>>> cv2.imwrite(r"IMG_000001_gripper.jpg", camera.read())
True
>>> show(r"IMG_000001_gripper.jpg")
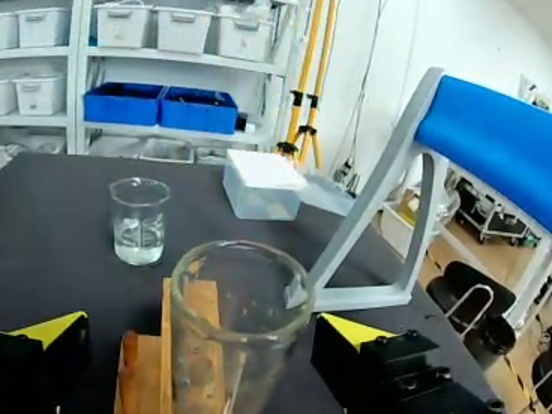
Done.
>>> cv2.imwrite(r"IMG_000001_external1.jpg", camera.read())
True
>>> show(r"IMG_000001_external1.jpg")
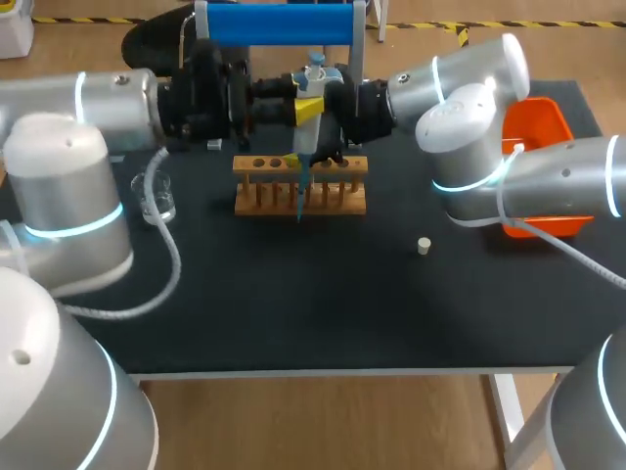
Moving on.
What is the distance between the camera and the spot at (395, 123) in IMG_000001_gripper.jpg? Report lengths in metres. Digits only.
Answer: 2.66
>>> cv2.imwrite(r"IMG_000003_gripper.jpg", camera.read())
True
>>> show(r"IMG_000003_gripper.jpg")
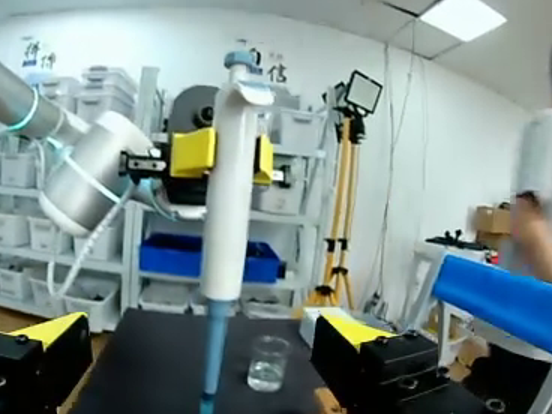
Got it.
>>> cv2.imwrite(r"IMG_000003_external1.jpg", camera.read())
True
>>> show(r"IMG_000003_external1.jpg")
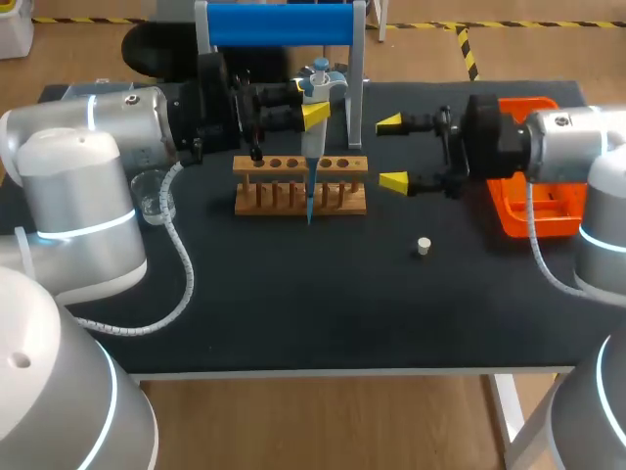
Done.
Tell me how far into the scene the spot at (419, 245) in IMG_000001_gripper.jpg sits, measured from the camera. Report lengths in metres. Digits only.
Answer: 0.34
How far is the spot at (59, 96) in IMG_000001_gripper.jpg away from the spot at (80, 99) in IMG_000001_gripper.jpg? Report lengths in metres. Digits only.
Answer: 0.21
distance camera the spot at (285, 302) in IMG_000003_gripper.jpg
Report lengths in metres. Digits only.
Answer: 2.45
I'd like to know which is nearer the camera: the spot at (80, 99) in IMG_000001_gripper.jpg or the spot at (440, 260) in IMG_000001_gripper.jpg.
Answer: spot at (80, 99) in IMG_000001_gripper.jpg
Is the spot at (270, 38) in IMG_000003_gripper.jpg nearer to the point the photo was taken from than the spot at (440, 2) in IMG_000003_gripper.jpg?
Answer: No
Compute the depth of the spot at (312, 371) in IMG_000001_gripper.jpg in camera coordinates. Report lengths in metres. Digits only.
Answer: 0.26
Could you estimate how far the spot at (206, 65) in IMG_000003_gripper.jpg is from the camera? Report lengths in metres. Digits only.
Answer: 2.33
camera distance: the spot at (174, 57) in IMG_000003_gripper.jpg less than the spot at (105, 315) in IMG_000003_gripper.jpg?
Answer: No
